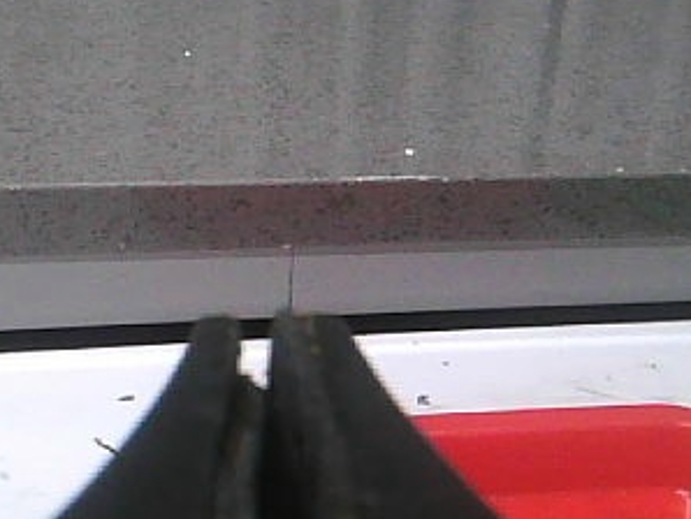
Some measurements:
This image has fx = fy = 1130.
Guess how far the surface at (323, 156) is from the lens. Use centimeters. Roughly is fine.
It's about 60 cm away.
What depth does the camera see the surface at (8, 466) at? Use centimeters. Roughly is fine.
The depth is 51 cm.
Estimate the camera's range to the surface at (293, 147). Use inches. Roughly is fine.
Around 24 in.
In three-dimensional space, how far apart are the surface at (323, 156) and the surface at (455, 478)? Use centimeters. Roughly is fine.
Roughly 52 cm in a straight line.
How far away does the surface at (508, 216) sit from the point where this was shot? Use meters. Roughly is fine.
0.61 m, roughly.
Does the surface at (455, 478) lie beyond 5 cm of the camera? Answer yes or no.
Yes.
